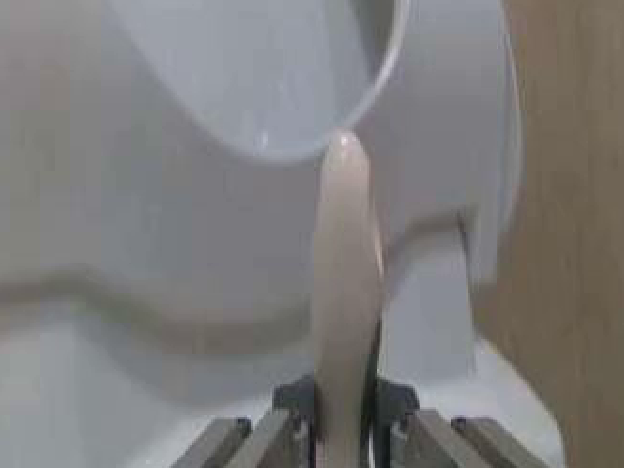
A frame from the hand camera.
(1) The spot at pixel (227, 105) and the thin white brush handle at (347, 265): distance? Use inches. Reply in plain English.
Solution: The vector from the spot at pixel (227, 105) to the thin white brush handle at (347, 265) has a length of 9.5 in.
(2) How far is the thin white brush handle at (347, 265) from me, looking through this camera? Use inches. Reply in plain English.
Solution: The thin white brush handle at (347, 265) is at a depth of 7.1 in.
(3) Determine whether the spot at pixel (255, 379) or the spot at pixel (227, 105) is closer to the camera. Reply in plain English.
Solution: Of the spot at pixel (255, 379) and the spot at pixel (227, 105), the lower depth value goes to the spot at pixel (255, 379).
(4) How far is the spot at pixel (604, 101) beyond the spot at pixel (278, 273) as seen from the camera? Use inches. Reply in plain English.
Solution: In this image, the spot at pixel (604, 101) is behind the spot at pixel (278, 273) by roughly 15.9 in.
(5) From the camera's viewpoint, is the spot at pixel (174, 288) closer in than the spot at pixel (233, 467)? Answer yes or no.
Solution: No.
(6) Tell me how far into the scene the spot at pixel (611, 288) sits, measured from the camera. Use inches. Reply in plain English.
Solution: The spot at pixel (611, 288) appears at a camera distance of 29.6 in.
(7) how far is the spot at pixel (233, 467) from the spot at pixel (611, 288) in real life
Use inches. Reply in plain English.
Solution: The spot at pixel (233, 467) lies at a distance from the spot at pixel (611, 288) of about 28.6 in.
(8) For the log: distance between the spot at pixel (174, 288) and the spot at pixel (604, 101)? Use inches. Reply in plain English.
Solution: The direct distance between the spot at pixel (174, 288) and the spot at pixel (604, 101) works out to 24.4 in.
